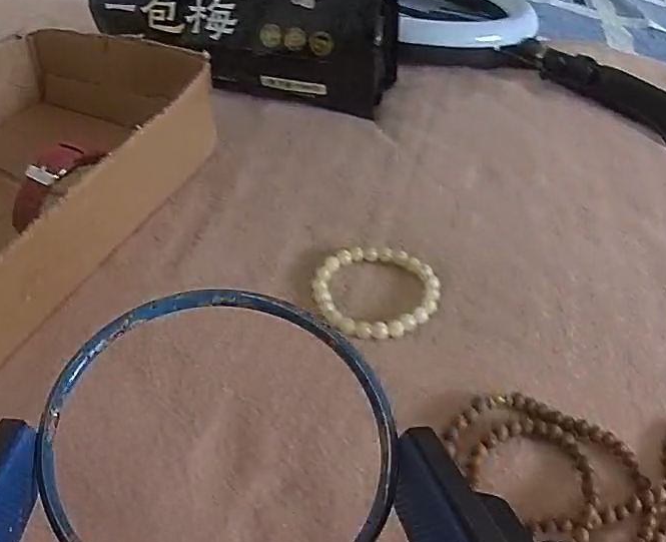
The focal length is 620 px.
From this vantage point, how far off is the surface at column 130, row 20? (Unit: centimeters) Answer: It's 42.1 centimeters away.
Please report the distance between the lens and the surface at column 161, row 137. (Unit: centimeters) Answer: I'd say 30.0 centimeters.
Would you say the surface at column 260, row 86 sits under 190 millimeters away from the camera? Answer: no
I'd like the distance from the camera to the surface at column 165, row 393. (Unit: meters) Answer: Roughly 0.249 meters from the viewpoint.
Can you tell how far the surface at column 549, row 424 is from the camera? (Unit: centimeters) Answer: Maybe 24.4 centimeters.
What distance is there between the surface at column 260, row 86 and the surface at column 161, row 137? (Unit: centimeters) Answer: 14.1 centimeters or so.
